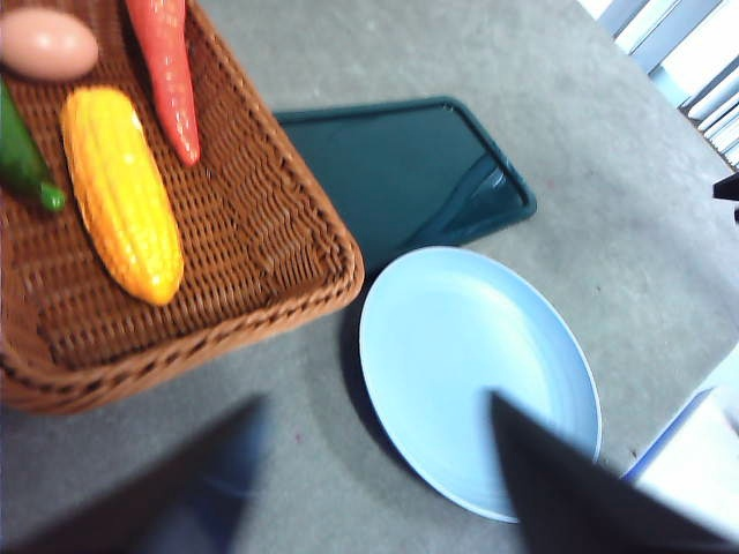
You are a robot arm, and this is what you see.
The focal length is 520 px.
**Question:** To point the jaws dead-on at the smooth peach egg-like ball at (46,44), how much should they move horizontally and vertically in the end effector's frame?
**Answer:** 8.1 in to the left / 3.7 in up.

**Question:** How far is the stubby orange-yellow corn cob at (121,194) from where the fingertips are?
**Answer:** Roughly 8.7 in.

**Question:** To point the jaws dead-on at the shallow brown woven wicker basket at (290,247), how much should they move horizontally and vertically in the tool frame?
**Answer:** 2.3 in to the left / 1.2 in down.

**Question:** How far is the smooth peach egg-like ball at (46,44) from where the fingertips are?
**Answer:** Roughly 13.3 in.

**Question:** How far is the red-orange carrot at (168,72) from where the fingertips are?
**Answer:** Roughly 12.4 in.

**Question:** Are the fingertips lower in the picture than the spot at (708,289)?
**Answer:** Yes.

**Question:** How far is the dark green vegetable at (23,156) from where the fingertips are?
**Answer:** Roughly 10.8 in.

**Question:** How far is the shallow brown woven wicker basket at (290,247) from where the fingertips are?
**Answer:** Roughly 9.0 in.

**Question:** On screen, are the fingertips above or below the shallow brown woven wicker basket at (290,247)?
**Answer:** Below.

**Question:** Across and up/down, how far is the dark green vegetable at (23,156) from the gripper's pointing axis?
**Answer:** 7.7 in to the left / 1.3 in up.

